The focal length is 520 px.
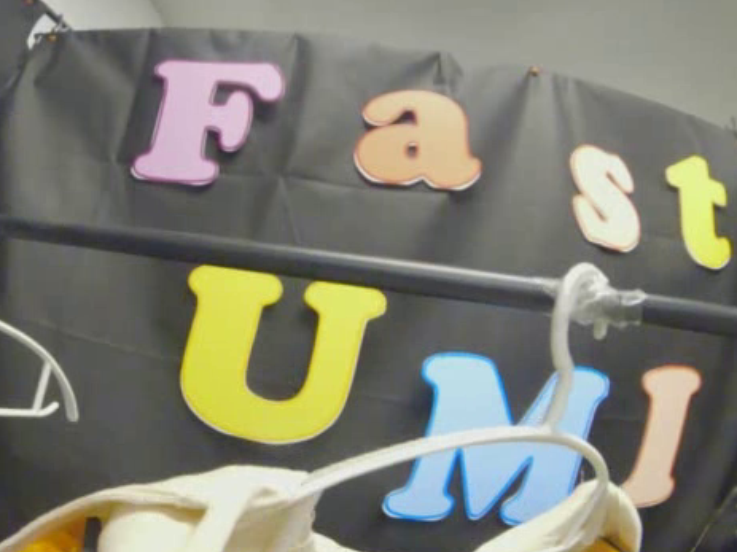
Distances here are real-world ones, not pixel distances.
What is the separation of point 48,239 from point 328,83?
0.89 metres

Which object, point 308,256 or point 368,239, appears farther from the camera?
point 368,239

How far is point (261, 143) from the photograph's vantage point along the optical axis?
998 mm

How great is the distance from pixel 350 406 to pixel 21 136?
37.16 inches

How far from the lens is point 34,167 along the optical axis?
885 mm

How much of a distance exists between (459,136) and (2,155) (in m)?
1.01

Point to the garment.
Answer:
(190, 549)

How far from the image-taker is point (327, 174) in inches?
39.15

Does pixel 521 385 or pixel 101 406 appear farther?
pixel 521 385

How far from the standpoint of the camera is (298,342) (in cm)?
85.7

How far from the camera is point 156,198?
0.93 metres

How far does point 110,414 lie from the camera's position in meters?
0.72

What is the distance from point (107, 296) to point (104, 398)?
208mm

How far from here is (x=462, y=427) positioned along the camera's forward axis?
797 millimetres

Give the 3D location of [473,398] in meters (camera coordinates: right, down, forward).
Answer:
(0.190, 0.217, 0.819)

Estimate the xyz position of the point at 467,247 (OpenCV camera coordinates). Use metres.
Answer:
(0.195, -0.058, 0.974)

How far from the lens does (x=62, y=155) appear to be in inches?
36.20

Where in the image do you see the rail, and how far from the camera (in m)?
(365,274), 0.314 m

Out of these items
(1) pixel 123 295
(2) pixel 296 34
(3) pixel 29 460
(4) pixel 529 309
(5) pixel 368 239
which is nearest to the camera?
(4) pixel 529 309
